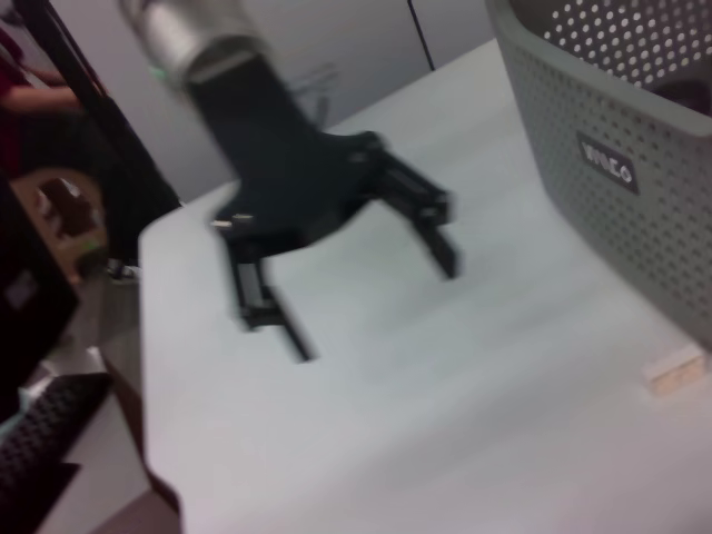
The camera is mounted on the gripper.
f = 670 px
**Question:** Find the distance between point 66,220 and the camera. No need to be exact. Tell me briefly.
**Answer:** Point 66,220 lies at roughly 260 cm from the camera.

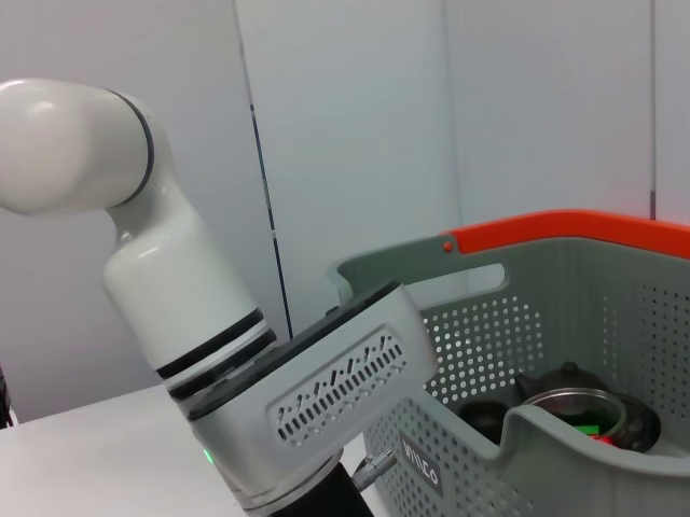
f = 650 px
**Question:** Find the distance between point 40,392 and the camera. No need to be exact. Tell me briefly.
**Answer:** Point 40,392 lies at roughly 88 cm from the camera.

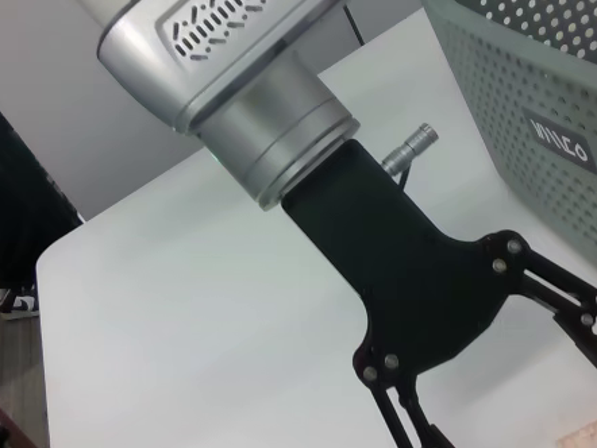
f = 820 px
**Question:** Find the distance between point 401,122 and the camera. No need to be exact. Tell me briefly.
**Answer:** Point 401,122 lies at roughly 68 cm from the camera.

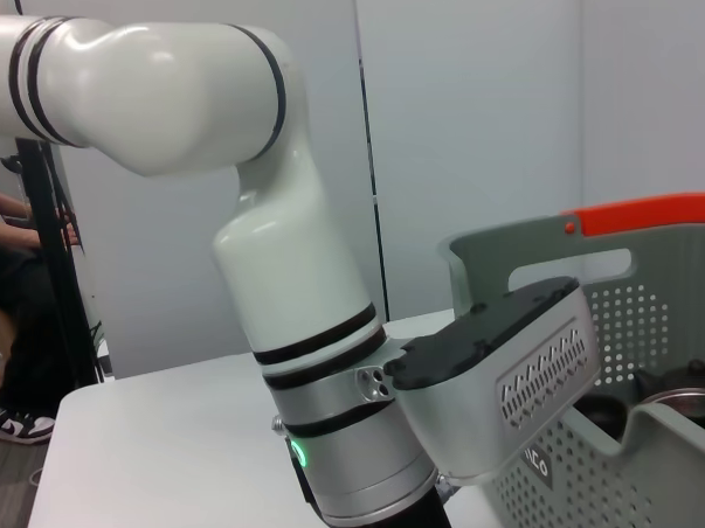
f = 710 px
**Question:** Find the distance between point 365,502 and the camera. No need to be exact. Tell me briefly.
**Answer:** Point 365,502 lies at roughly 31 cm from the camera.

